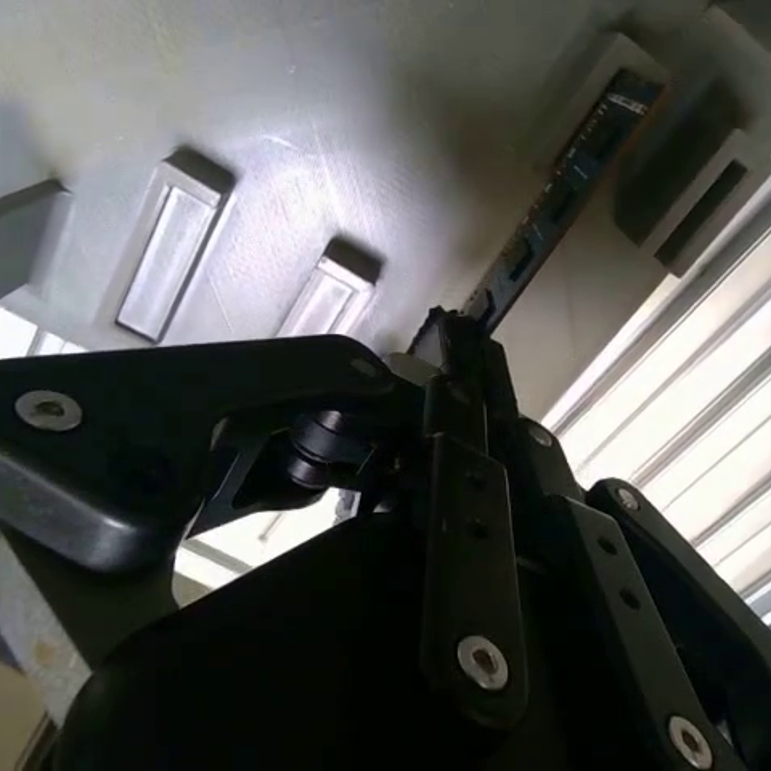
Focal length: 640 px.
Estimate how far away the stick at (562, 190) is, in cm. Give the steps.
Physical size: about 6.6 cm
Endpoints: (475, 319), (643, 74)
Apparent size = sqrt((643 - 475)^2 + (319 - 74)^2) = 297 px
Depth = focal length * physical size / apparent size = 640 * 6.6 / 297 = 14.2 cm
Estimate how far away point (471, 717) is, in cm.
5.7
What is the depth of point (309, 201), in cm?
17.7
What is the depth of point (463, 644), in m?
0.063
